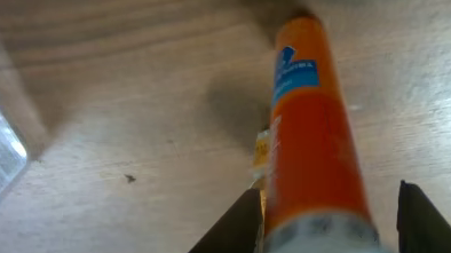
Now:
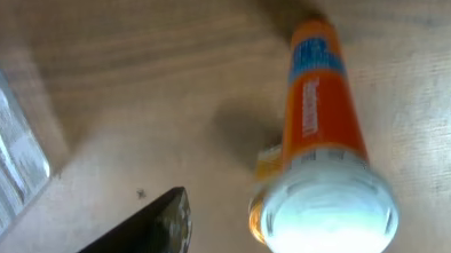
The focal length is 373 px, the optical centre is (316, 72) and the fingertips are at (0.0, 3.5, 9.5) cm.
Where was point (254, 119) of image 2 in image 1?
[250, 96]
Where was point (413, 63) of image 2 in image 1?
[435, 29]
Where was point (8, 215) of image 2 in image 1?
out of view
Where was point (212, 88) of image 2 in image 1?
[202, 62]
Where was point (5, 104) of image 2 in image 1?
out of view
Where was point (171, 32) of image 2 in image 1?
out of view
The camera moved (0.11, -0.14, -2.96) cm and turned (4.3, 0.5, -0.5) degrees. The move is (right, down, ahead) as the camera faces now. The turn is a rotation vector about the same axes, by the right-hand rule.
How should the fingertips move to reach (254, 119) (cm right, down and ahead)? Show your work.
Match in image 1: (250, 96)
Lens distortion: small
Without the rotation = (250, 96) rotated by (-4.3, -0.5, 0.5) degrees = (246, 124)
Shift in x = 246 - 254 = -8 px, too small to triangulate
Depth by eye ≈ 23.5 cm
Right of the camera = (x - centre x) · depth / focal length = (254 - 316) · 23.5 / 373 = -3.9 cm
Down from the camera = (y - centre y) · depth / focal length = (119 - 72) · 23.5 / 373 = 3.0 cm
From the fingertips = (right, down, depth) - fingertips = (-3.9, 3.0, 23.5) - (0.0, 3.5, 9.5) = (-3.9, -0.5, 14.0) cm
Would closing now pinch that exact spot? no
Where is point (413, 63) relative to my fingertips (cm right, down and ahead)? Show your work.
Match in image 1: (435, 29)
Lens distortion: small
Without the rotation = (435, 29) rotated by (-4.3, -0.5, 0.5) degrees = (431, 58)
Shift in x = 431 - 413 = 18 px
Pixels from centre = 431 - 316 = 115 px
Depth = (focal length · move right - pixels from centre · move ahead) / shift = (373 · 0.11 - 115 · (-2.96)) / 18 = (41.03 - (-340.4)) / 18 = 381.43 / 18 = 21.2 cm
Right of the camera = (x - centre x) · depth / focal length = (413 - 316) · 21.2 / 373 = 5.5 cm
Down from the camera = (y - centre y) · depth / focal length = (63 - 72) · 21.2 / 373 = -0.5 cm
From the fingertips = (right, down, depth) - fingertips = (5.5, -0.5, 21.2) - (0.0, 3.5, 9.5) = (5.5, -4.0, 11.7) cm
Would closing now pinch that exact spot? no
